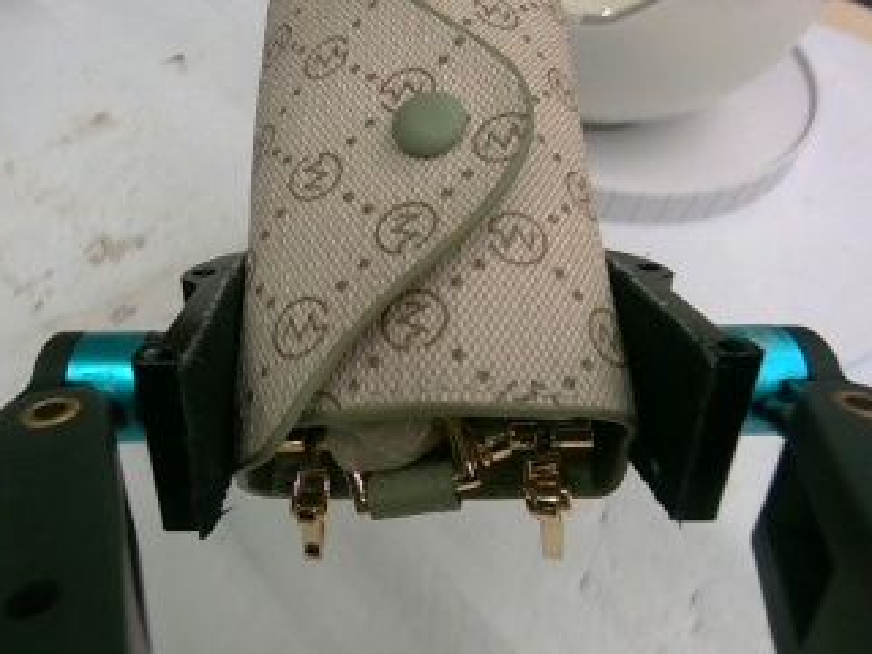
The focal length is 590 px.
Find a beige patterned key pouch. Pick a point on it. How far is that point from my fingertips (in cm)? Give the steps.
Where the fingertips would meet: pixel (418, 372), depth ~ 11.2 cm
Beige patterned key pouch: pixel (431, 341), depth ~ 8.5 cm
Ahead = object depth - fingertip depth = 8.5 - 11.2 = -2.7 cm
Right of the fingertips ~ 0.0 cm
Down from the fingertips ~ -0.6 cm
Straight-line distance = sqrt(ahead**2 + right**2 + down**2) = sqrt((-2.7)**2 + 0.0**2 + (-0.6)**2) = 2.8 cm
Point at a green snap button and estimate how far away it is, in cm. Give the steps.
Position in the image: (431, 118)
Opposite edges: (393, 125), (464, 125)
Apparent size = 464 - 393 = 71 px
Physical size ~ 1.1 cm
Depth = focal length * physical size / apparent size = 590 * 1.1 / 71 = 9.1 cm
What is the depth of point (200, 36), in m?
0.285
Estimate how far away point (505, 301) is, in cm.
8.7
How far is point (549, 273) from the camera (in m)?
0.089
